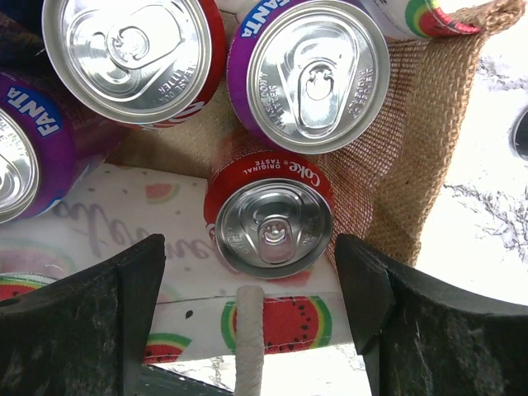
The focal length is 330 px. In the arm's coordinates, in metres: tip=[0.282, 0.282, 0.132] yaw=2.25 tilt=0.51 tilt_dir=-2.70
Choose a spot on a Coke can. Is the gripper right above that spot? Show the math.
Coke can: at (268, 201)
Spot straight below the gripper: (250, 239)
Offset right in the image ≈ 0.007 m
Offset up in the image ≈ 0.020 m
Image right, in the arm's axes = (cos(yaw), sin(yaw)) = (cos(2.25), sin(2.25)) = (-0.628, 0.778)
Image up, in the arm's axes = (-sin(yaw), cos(yaw)) = (-0.778, -0.628)
Move = offset right * image right + offset up * image up = 0.007 * (-0.628, 0.778) + 0.020 * (-0.778, -0.628) = (-0.020, -0.007) m
Goal = tip + move = (0.282, 0.282) + (-0.020, -0.007) = (0.262, 0.275) m
Length of the move = sqrt((-0.020)^2 + (-0.007)^2) = 0.021 m
Lined up (within 0.02 m)? 0.021 >= 0.02, so no
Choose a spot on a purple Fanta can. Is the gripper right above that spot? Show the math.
Purple Fanta can: at (54, 140)
Spot straight below the gripper: (250, 239)
Offset right in the image ≈ -0.078 m
Offset up in the image ≈ 0.047 m
Image right, in the arm's axes = (cos(yaw), sin(yaw)) = (cos(2.25), sin(2.25)) = (-0.628, 0.778)
Image up, in the arm's axes = (-sin(yaw), cos(yaw)) = (-0.778, -0.628)
Move = offset right * image right + offset up * image up = -0.078 * (-0.628, 0.778) + 0.047 * (-0.778, -0.628) = (0.012, -0.090) m
Goal = tip + move = (0.282, 0.282) + (0.012, -0.090) = (0.294, 0.192) m
Length of the move = sqrt(0.012^2 + (-0.090)^2) = 0.091 m
Lined up (within 0.02 m)? 0.091 >= 0.02, so no
